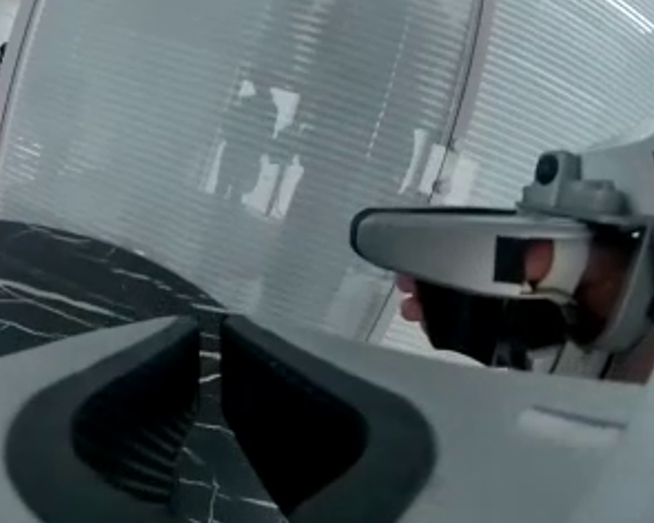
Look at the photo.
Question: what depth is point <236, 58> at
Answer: The camera is 61.1 centimetres from point <236, 58>.

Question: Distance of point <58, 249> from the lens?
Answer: Maybe 53.5 centimetres.

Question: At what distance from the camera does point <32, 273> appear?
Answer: Roughly 44.1 centimetres from the viewpoint.

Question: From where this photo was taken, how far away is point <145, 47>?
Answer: Depth: 56.5 centimetres.

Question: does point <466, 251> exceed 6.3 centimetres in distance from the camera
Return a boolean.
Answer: True

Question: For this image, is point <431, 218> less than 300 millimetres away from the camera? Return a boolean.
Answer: True

